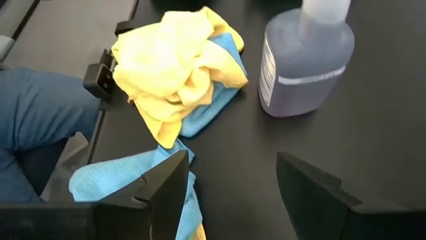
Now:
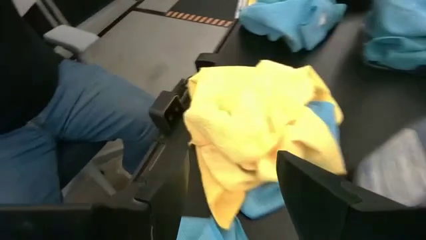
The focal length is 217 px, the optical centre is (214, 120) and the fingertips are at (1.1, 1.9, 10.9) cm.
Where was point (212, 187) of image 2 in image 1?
[153, 125]
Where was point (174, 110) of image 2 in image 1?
[106, 78]
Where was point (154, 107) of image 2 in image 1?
[86, 80]
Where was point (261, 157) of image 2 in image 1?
[180, 87]
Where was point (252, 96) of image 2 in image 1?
[163, 44]
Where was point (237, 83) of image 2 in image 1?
[151, 39]
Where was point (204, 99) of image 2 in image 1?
[126, 59]
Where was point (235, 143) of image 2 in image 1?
[157, 83]
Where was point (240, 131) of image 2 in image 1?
[158, 73]
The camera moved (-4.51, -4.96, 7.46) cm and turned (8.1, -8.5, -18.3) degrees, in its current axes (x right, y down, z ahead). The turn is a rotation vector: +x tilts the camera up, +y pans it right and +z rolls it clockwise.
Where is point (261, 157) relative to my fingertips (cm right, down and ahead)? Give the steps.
Match in image 1: (180, 87)
Lens distortion: small
Corrected for the turn = (180, 87) rotated by (-8.1, 8.5, 18.3) degrees = (219, 114)
Parallax in y = 114 − 157 = -43 px
Pixels from centre = 114 − 120 = -6 px
Depth = (focal length × move down − pixels from centre × move ahead) ÷ parallax = (217 × (-4.96) − (-6) × 7.46) ÷ (-43) = (-1076.32 − (-44.76)) ÷ (-43) = -1031.56 ÷ (-43) = 24.0 cm
Right of the camera = (x − centre x) × depth ÷ focal length = (261 − 214) × 24.0 ÷ 217 = 5.2 cm
Down from the camera = (y − centre y) × depth ÷ focal length = (157 − 120) × 24.0 ÷ 217 = 4.1 cm
Offset = (right, down, depth) − fingertips = (5.2, 4.1, 24.0) − (1.1, 1.9, 10.9) = (4.1, 2.2, 13.1) cm
Would the fingertips close on that exact spot? no
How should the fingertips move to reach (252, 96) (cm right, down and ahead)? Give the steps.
Match in image 1: (163, 44)
Lens distortion: small
Corrected for the turn = (163, 44) rotated by (-8.1, 8.5, 18.3) degrees = (217, 71)
Parallax in x = 217 − 252 = -35 px
Pixels from centre = 217 − 214 = 3 px
Depth = (focal length × move right − pixels from centre × move ahead) ÷ parallax = (217 × (-4.51) − 3 × 7.46) ÷ (-35) = (-978.67 − 22.38) ÷ (-35) = -1001.05 ÷ (-35) = 28.6 cm
Right of the camera = (x − centre x) × depth ÷ focal length = (252 − 214) × 28.6 ÷ 217 = 5.0 cm
Down from the camera = (y − centre y) × depth ÷ focal length = (96 − 120) × 28.6 ÷ 217 = -3.2 cm
Offset = (right, down, depth) − fingertips = (5.0, -3.2, 28.6) − (1.1, 1.9, 10.9) = (3.9, -5.1, 17.7) cm
Would the fingertips close on that exact spot? no
